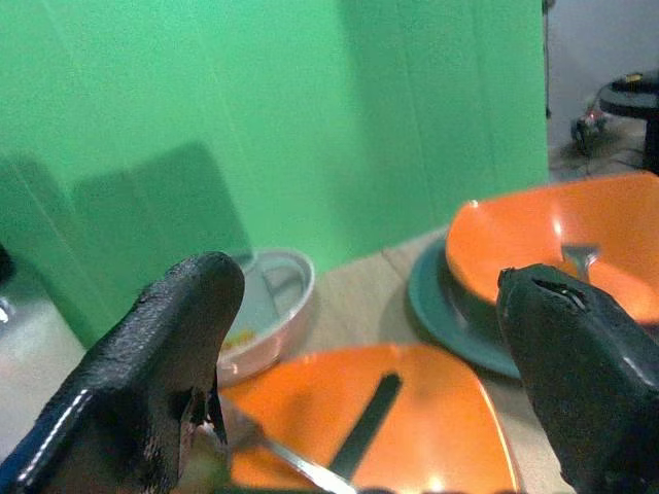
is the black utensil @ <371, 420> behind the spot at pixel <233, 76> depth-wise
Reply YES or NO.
NO

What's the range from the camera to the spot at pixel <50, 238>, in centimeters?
36.0 cm

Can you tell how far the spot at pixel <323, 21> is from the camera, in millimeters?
365 mm

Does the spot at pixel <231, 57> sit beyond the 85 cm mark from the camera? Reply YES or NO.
NO

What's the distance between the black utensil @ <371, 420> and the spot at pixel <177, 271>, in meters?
0.204 m

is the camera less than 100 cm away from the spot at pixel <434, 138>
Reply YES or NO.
YES

